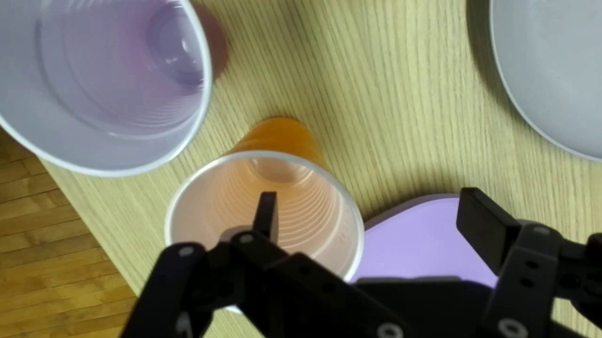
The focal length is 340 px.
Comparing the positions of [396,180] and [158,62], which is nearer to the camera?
[158,62]

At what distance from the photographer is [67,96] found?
0.512ft

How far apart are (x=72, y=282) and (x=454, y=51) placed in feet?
4.699

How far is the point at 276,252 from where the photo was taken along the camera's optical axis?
10.7 centimetres

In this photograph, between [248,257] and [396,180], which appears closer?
[248,257]

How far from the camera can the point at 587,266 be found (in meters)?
0.111

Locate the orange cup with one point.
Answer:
[286, 134]

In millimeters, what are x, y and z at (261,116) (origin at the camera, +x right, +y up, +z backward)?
(-31, 40, -261)

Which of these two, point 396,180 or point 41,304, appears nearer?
point 396,180

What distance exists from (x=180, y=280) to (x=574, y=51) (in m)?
0.286

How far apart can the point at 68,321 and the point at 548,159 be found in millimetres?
1593

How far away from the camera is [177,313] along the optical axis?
0.276ft

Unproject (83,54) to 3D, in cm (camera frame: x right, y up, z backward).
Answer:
(-10.6, 5.5, -16.6)

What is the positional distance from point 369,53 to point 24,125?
200 mm

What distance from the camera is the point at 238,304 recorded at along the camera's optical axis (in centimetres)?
11.7

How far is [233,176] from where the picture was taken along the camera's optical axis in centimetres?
24.4

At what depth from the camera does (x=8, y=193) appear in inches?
42.80

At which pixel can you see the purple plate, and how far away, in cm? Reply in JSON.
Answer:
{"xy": [413, 234], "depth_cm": 29.4}

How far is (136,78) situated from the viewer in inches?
7.99
